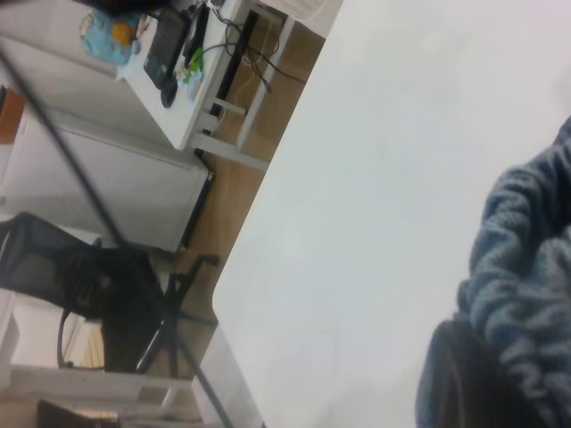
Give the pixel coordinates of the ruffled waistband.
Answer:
[526,259]

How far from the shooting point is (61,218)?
118.49 inches

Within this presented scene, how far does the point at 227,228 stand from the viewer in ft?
9.521

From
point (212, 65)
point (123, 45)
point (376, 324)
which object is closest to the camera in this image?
point (376, 324)

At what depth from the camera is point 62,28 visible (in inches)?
111.54

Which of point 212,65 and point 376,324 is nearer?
point 376,324

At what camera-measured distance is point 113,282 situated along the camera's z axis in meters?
2.734

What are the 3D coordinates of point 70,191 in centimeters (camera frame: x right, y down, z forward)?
(-113.5, -15.3, 295.1)

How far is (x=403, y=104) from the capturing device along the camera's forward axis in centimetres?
61.1

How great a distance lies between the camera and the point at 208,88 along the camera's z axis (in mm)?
1622

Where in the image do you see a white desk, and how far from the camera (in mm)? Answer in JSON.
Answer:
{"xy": [177, 79], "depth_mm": 1833}

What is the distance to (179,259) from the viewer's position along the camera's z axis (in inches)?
131.62

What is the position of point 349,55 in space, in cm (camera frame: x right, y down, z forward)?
(9.2, -22.0, 73.1)

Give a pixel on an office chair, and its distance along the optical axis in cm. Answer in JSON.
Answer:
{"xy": [108, 304], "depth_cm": 283.9}

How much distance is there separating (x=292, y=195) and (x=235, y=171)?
2.229 metres

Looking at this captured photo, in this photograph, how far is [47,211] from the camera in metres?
2.971

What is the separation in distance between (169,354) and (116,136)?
1224 mm

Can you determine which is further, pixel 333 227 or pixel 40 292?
pixel 40 292

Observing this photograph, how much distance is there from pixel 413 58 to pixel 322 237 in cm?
23.6

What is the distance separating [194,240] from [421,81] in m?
2.769
